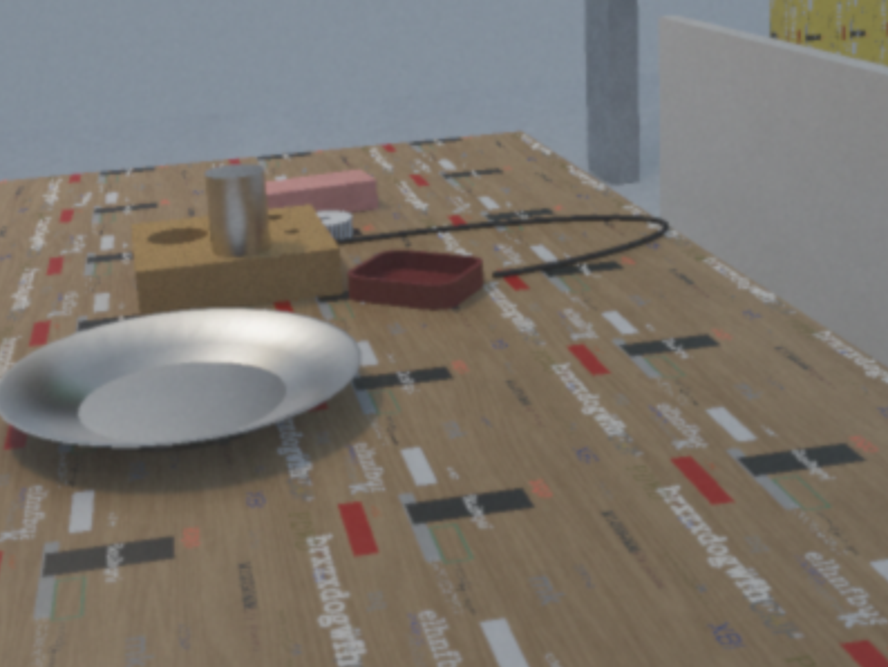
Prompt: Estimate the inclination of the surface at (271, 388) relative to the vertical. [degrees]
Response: 89 degrees.

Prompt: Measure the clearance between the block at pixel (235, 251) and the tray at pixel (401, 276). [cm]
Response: 0.6 centimetres.

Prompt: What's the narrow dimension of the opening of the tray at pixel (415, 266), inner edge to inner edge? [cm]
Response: 6.4 centimetres.

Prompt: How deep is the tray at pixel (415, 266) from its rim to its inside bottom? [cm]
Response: 1.4 centimetres.

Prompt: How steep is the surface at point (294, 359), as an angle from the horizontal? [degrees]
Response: 23 degrees.

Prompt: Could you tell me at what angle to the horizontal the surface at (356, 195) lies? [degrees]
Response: 89 degrees.

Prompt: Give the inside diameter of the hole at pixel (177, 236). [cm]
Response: 4.6 centimetres.

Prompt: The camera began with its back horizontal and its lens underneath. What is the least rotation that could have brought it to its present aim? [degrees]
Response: 70 degrees.

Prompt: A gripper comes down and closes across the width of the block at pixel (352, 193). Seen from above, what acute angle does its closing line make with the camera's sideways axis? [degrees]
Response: 70 degrees.

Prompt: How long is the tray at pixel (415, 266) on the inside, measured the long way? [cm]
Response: 7.6 centimetres.

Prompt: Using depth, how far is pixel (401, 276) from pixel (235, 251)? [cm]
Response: 12.2 centimetres.

